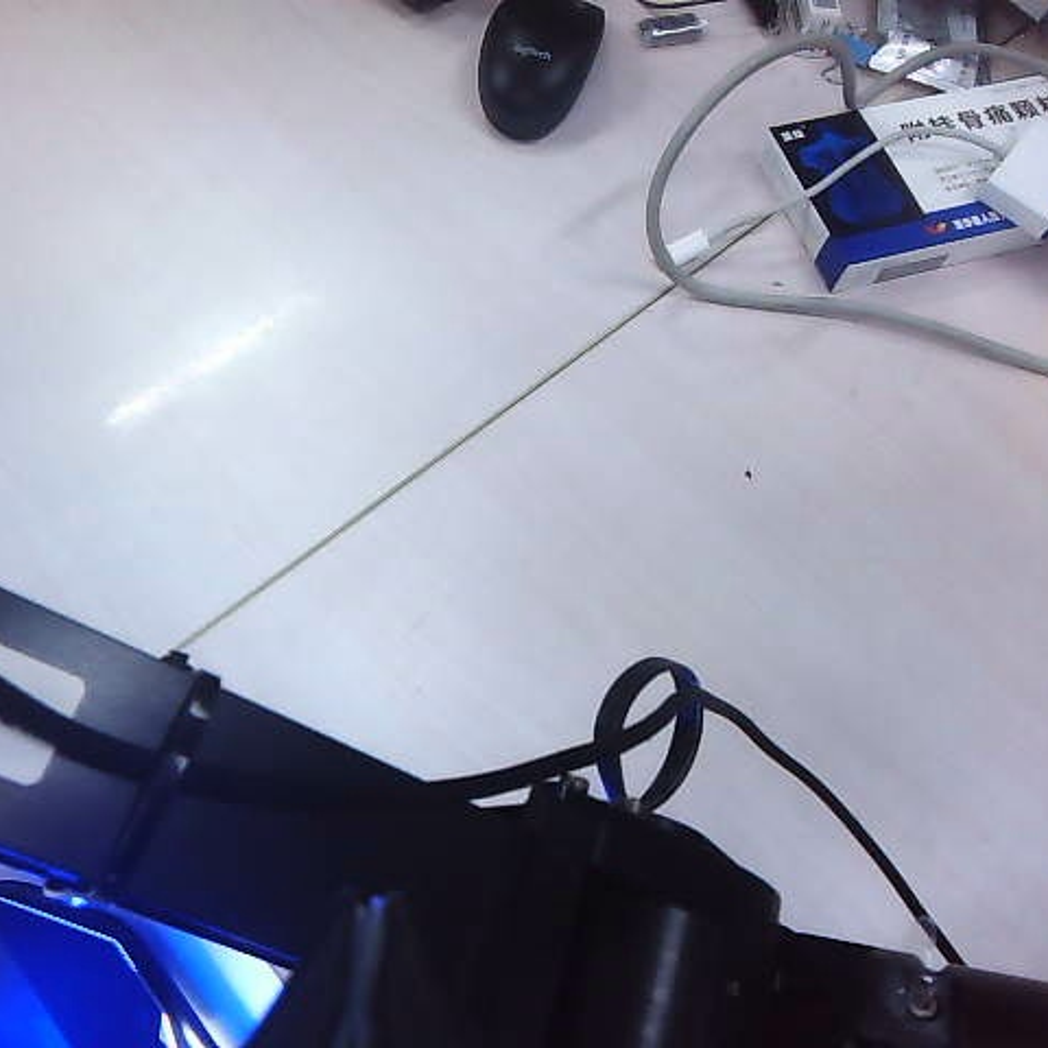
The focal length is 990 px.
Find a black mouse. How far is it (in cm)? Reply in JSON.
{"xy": [542, 42], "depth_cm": 53.3}
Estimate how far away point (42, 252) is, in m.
0.502
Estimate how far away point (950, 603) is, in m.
0.440
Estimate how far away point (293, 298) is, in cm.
49.7
